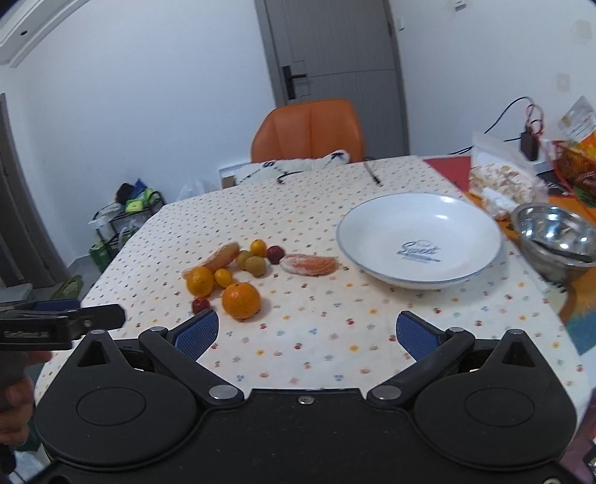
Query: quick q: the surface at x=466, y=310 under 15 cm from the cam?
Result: no
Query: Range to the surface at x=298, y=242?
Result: 40.9 cm
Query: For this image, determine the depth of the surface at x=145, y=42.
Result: 129.8 cm
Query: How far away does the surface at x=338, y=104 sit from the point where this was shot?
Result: 97.1 cm
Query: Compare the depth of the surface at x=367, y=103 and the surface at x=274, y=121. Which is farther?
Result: the surface at x=367, y=103
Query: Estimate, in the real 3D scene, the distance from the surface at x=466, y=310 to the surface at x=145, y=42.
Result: 222.9 cm
